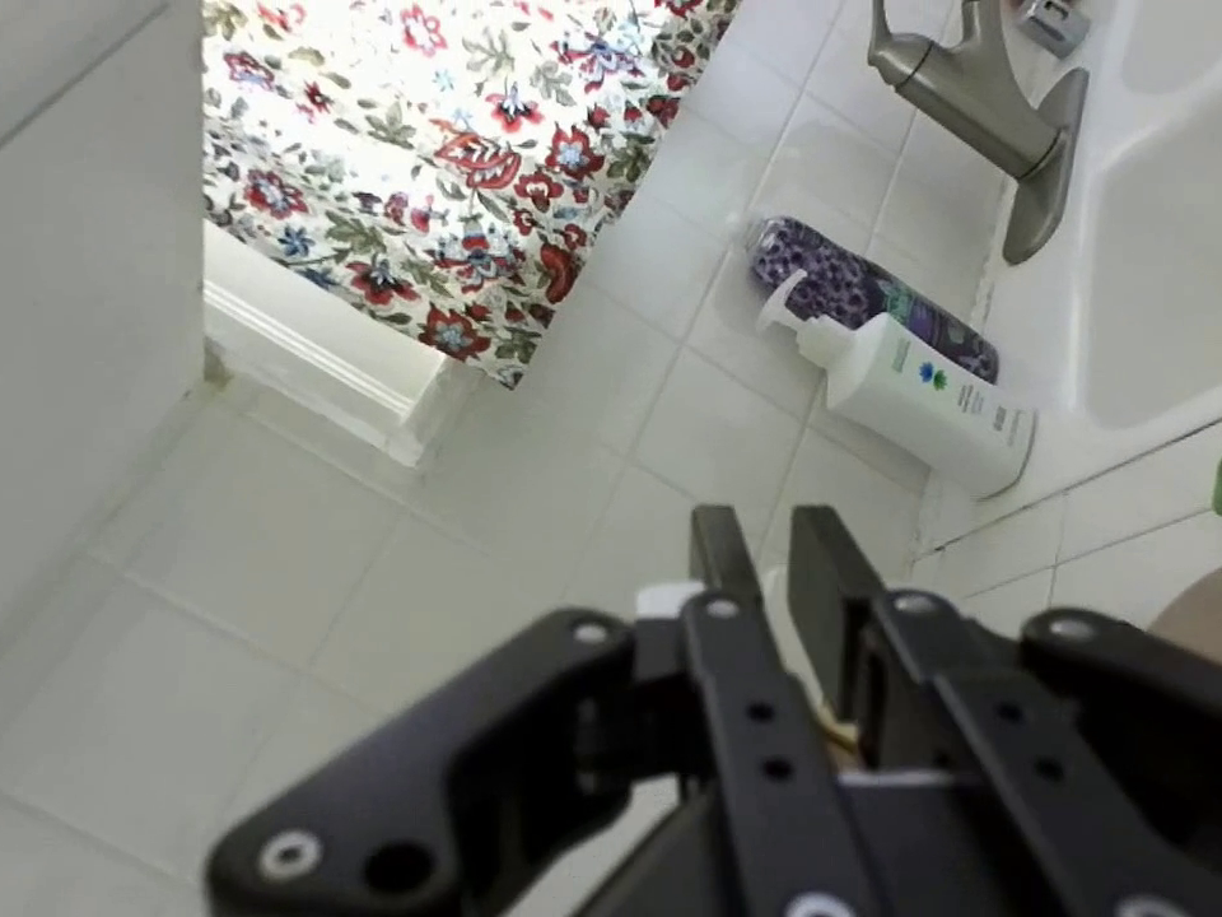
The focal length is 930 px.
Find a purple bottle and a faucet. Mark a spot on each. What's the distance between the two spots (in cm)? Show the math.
Purple bottle: pixel (861, 287), depth: about 72.9 cm
Faucet: pixel (975, 102), depth: about 85.6 cm
Difference across the image: about 23.9 cm
Depth difference = 85.6 - 72.9 = 12.7 cm
Total distance = sqrt(difference across the image^2 + depth difference^2) = sqrt(23.9^2 + 12.7^2) = 27.1 cm
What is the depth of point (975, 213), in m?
0.914
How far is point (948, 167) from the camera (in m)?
0.931
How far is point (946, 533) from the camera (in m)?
0.677
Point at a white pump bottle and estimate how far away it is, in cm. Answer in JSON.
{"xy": [931, 395], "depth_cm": 62.8}
